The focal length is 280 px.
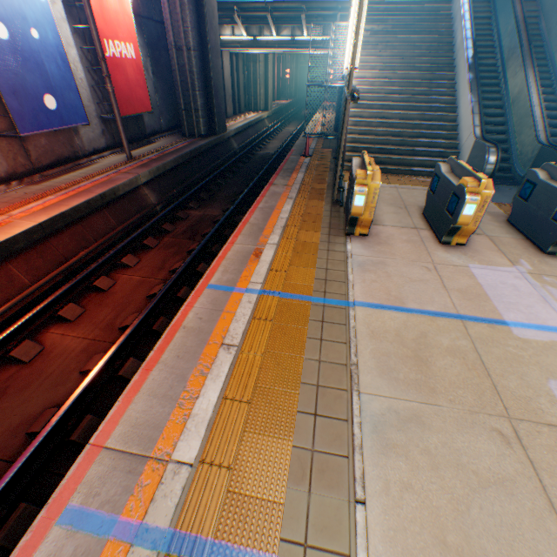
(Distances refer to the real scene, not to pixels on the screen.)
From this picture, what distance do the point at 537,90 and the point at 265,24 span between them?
14.1m

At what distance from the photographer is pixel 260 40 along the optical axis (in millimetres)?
17141

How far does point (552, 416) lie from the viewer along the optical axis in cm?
290

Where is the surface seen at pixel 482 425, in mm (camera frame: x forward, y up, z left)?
(2814, -1482, -2062)

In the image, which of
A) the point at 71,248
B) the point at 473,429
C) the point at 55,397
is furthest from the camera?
the point at 71,248

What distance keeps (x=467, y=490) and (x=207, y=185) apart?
480 inches

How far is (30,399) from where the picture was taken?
14.0ft

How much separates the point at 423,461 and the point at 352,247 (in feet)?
12.9

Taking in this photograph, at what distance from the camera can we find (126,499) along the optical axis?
2297 mm

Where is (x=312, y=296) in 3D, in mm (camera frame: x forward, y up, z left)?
(4457, -286, -550)

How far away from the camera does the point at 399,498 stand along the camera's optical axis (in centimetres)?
231

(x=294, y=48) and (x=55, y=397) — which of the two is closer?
(x=55, y=397)

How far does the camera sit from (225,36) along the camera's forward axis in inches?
680

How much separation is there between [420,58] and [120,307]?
14554 mm

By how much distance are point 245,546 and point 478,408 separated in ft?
8.52

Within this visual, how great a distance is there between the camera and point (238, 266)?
5.12 meters

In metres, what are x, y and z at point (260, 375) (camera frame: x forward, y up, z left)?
(3.25, -1.13, 0.21)

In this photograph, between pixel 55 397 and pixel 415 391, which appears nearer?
pixel 415 391

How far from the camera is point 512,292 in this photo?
459 cm

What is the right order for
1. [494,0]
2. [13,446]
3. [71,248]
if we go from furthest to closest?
[494,0] > [71,248] > [13,446]

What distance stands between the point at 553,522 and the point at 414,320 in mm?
2251

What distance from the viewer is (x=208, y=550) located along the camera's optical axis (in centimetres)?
205

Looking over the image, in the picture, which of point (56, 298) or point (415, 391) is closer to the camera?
point (415, 391)
